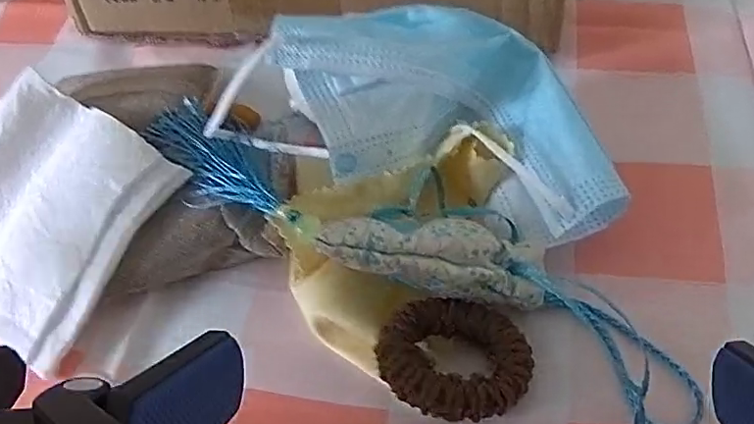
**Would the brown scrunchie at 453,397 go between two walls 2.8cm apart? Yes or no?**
no

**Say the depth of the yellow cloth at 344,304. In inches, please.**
From the lens, the yellow cloth at 344,304 is about 9.2in away.

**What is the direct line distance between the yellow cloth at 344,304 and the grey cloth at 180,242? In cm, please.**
The distance separating the yellow cloth at 344,304 and the grey cloth at 180,242 is roughly 6.4cm.

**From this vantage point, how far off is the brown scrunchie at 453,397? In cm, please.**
The estimated depth of the brown scrunchie at 453,397 from the camera is 20.9cm.

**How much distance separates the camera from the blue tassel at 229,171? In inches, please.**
Along the camera's viewing axis, the blue tassel at 229,171 is 10.0in out.

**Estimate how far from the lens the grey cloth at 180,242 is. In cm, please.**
The grey cloth at 180,242 is at a depth of 24.1cm.

